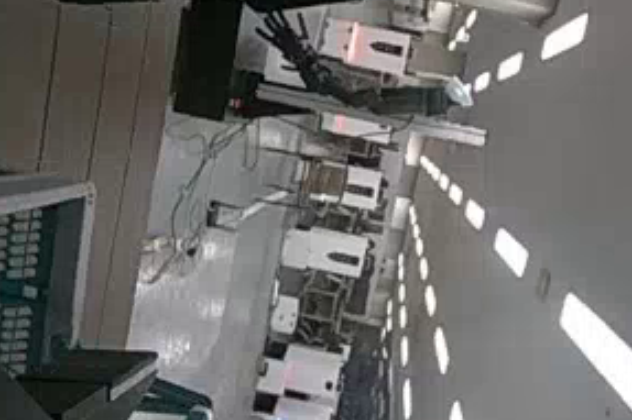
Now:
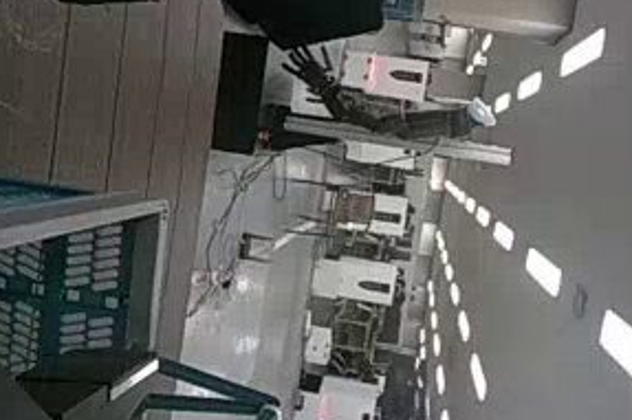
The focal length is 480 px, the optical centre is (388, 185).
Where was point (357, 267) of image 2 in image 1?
[327, 238]
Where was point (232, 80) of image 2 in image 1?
[203, 42]
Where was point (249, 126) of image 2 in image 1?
[220, 91]
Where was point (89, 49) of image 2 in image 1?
[19, 5]
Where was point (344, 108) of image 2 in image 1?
[319, 80]
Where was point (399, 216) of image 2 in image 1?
[372, 190]
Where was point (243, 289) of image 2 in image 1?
[209, 256]
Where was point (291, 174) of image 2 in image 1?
[264, 142]
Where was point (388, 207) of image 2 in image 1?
[361, 181]
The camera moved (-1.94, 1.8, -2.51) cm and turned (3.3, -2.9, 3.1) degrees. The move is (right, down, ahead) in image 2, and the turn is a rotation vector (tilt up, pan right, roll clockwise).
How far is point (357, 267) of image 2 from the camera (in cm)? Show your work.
Same point in image 1: (327, 238)
Lens distortion: small
With the camera's turn undone = (327, 238) rotated by (-3.3, 2.9, -3.1) degrees = (355, 268)
Shift in x = 355 - 357 = -2 px, too small to triangulate
Depth by eye ~ 596.9 cm
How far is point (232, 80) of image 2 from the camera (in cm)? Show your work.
Same point in image 1: (203, 42)
Lens distortion: small
With the camera's turn undone = (203, 42) rotated by (-3.3, 2.9, -3.1) degrees = (226, 83)
Shift in x = 226 - 232 = -6 px, too small to triangulate
Depth by eye ~ 223.9 cm
